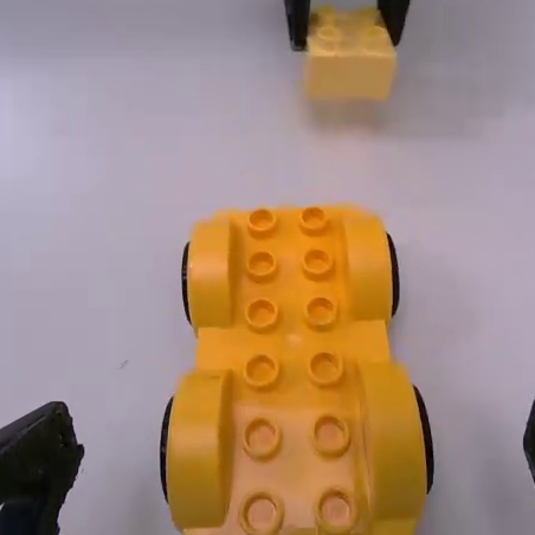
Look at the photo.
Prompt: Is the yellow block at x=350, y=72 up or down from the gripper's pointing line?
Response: Up.

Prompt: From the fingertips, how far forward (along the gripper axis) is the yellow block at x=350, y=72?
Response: 115 millimetres.

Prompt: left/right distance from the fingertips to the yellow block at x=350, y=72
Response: Right: 19 millimetres.

